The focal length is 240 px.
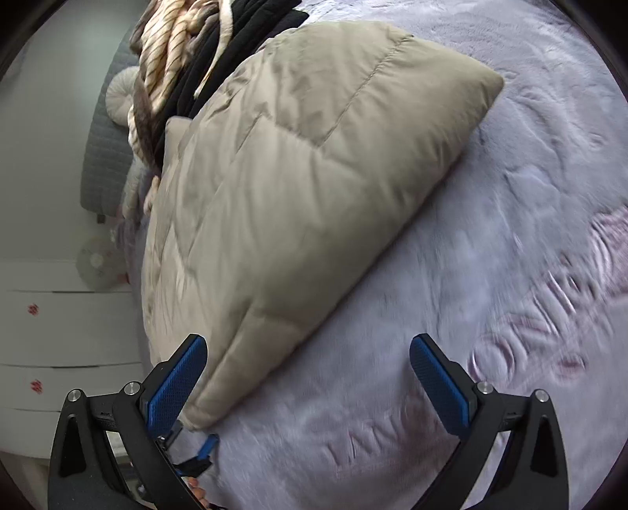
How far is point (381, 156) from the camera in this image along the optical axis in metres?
0.079

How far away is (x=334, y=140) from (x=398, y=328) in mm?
97

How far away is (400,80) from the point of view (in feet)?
0.232

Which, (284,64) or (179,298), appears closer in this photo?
(284,64)

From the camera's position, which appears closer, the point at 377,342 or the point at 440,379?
the point at 440,379

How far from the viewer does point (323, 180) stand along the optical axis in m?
0.088

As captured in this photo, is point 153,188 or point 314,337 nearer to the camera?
point 314,337

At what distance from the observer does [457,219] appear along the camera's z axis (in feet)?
0.336

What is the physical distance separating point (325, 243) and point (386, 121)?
0.176 ft

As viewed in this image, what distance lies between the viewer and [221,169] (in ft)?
0.409

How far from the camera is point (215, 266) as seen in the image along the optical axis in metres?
0.123

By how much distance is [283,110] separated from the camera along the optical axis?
102 mm

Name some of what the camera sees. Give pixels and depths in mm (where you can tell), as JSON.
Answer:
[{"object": "cream striped garment", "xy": [169, 59]}, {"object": "beige puffer jacket", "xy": [306, 195], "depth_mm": 92}, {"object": "grey quilted headboard", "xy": [105, 156]}]

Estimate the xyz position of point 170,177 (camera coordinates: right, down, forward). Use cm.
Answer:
(-14.6, -9.1, 20.9)

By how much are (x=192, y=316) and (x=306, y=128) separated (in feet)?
0.432

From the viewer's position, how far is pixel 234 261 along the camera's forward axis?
0.372 feet

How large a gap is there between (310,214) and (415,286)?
0.067 m

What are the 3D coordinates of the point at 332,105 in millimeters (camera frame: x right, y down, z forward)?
(9, -67, 86)
